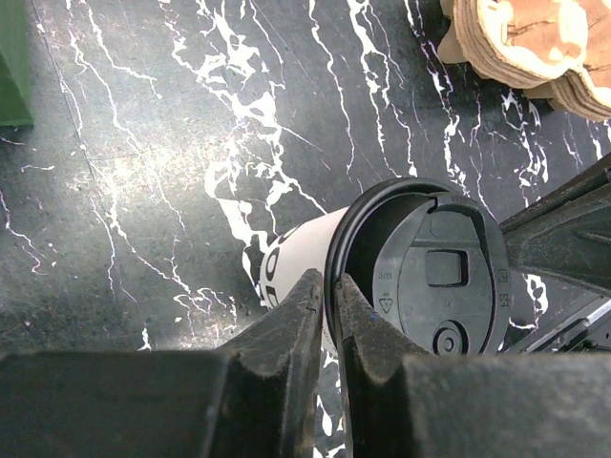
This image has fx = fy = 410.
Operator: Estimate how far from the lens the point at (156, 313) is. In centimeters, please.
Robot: 22.6 cm
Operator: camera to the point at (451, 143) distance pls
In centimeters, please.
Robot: 33.1 cm
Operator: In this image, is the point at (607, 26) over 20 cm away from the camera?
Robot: yes
